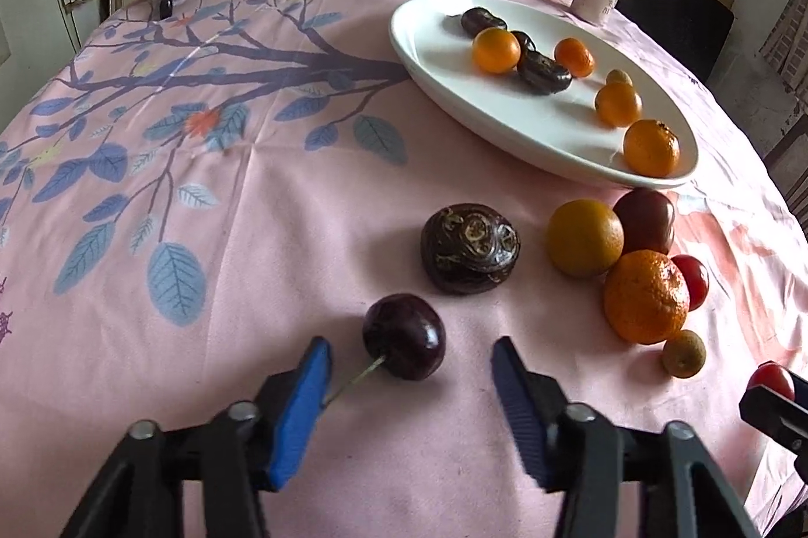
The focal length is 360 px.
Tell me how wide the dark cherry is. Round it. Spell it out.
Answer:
three centimetres
